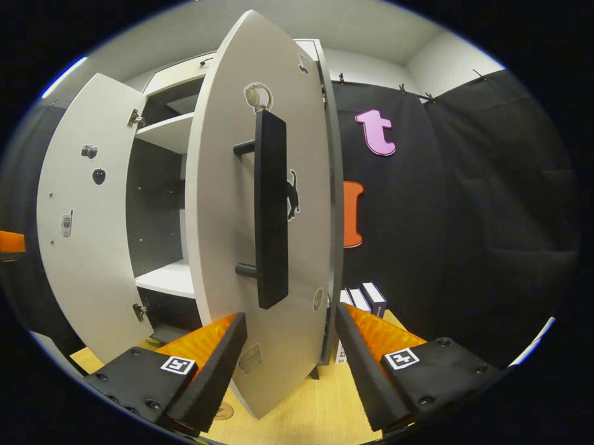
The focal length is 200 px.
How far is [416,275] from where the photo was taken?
34.16 inches

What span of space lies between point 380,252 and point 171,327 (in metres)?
0.947

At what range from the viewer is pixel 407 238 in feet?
2.844

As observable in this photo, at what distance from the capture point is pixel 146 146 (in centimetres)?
44.6

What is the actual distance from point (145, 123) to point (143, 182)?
0.216 meters

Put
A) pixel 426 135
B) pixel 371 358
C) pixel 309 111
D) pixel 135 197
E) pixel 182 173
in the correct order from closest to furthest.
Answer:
1. pixel 371 358
2. pixel 309 111
3. pixel 135 197
4. pixel 182 173
5. pixel 426 135

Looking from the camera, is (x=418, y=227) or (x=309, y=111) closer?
(x=309, y=111)

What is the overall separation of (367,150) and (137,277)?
3.601ft

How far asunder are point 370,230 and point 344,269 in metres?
0.238

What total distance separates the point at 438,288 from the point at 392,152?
2.876 feet

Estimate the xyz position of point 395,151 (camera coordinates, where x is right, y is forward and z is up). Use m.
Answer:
(0.502, 0.858, 0.411)

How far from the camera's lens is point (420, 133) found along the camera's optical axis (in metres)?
0.841

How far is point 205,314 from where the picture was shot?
130 mm

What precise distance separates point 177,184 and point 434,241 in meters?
1.219

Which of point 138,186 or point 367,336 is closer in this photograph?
point 367,336

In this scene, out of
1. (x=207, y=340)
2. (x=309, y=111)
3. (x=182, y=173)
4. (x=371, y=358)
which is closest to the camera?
(x=371, y=358)

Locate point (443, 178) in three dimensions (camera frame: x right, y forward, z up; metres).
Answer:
(0.796, 0.834, 0.271)

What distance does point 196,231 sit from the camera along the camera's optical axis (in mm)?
128

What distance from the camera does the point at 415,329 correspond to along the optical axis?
0.873 metres

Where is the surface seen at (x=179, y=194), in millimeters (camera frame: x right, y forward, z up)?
(-449, 660, 124)

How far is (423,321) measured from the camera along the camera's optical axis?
34.03 inches

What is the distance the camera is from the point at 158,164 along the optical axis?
20.62 inches

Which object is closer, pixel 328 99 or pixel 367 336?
pixel 367 336
